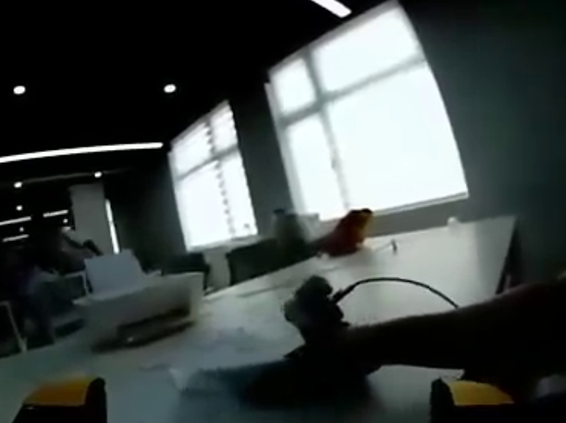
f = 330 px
### Give me the depth of the spot at pixel (x=68, y=356). In cm, please. Roughly is fine. Say it as you would aloud.
seventy-three centimetres

### Give me the direct distance from the spot at pixel (x=74, y=200) to the spot at pixel (x=160, y=230). In cm, please. Roughly is fine. Say it as you would aloud.
one hundred seventy-four centimetres

### depth from camera for the spot at pixel (x=74, y=200)
In cm, please. Roughly is fine. Say it as you would aloud.
four hundred ninety-five centimetres

### Looking at this photo, is the spot at pixel (x=194, y=131) or the spot at pixel (x=356, y=239) farther from where the picture was taken?
the spot at pixel (x=194, y=131)

### Estimate depth: the spot at pixel (x=160, y=230). In cm, please. Roughly is fine. Say it as you would aloud.
five hundred forty-three centimetres

### I want to know how far the spot at pixel (x=227, y=163) is from the camera. In cm, please. Roughly is fine. Say it as you would aloud.
four hundred centimetres

### Tell me how far into the scene the spot at pixel (x=533, y=253) sits, measured from the camera. In cm, please. Roughly is fine. Say it as you would aloud.
one hundred eighty-one centimetres

### How far apart, point to point, are the spot at pixel (x=356, y=239) and the spot at pixel (x=68, y=356) in cm? Roughly is fine. Say it as you would aloud.
one hundred fifty-nine centimetres

